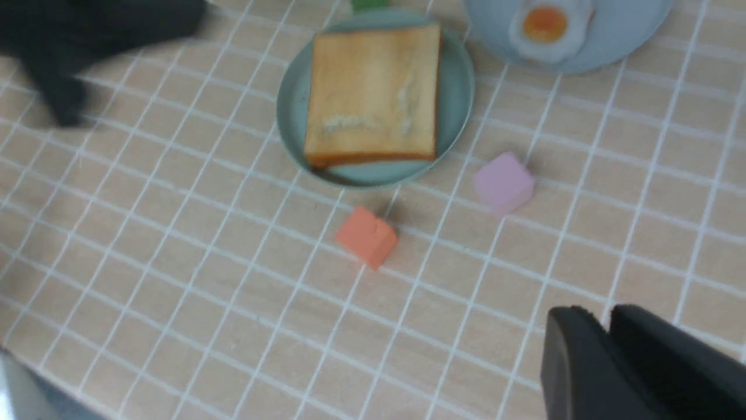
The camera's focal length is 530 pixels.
If a pointer landed on the pink cube at (504, 183) when it was meant for the orange-red cube at (367, 236), which direction would correct it, left or right?
Answer:
left
Measured horizontally, which is nearer the right border of the photo: the orange-red cube at (367, 236) or the pink cube at (504, 183)?
Answer:
the pink cube
